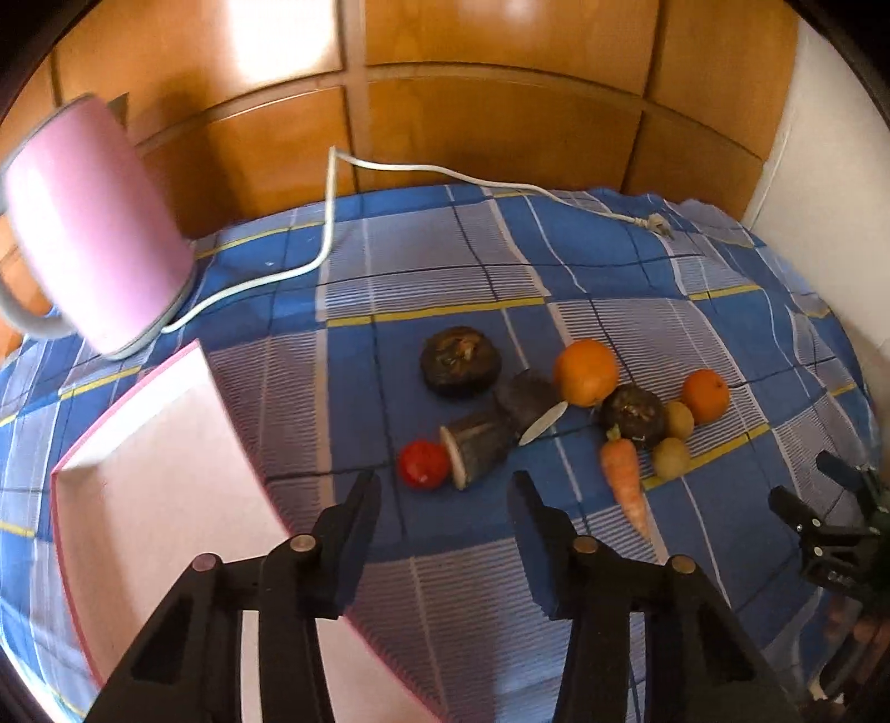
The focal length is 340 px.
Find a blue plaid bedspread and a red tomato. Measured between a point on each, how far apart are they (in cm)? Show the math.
Blue plaid bedspread: at (313, 360), depth ~ 21.4 cm
Red tomato: at (424, 465), depth ~ 15.9 cm
Difference across the image ~ 9.4 cm
Depth difference = 21.4 - 15.9 = 5.5 cm
Distance = sqrt(difference across the image**2 + depth difference**2) = sqrt(9.4**2 + 5.5**2) = 10.9 cm
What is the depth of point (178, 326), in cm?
23.0
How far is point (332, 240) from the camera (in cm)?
29.4
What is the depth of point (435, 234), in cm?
30.0
